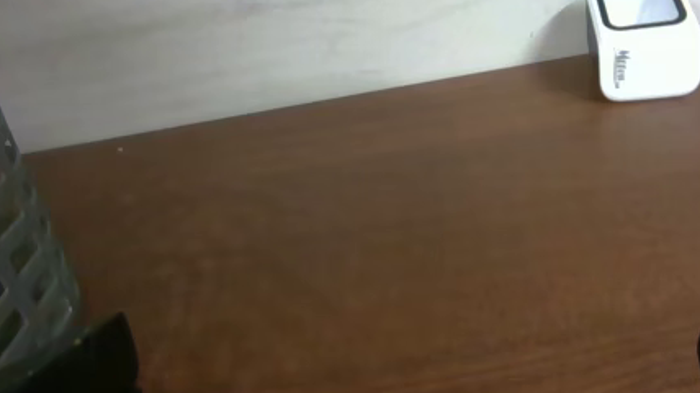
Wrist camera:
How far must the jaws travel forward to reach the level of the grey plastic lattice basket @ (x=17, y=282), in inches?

6.2 in

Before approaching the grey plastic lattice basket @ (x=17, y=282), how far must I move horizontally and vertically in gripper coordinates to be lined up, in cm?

21.3 cm left, then 12.1 cm down

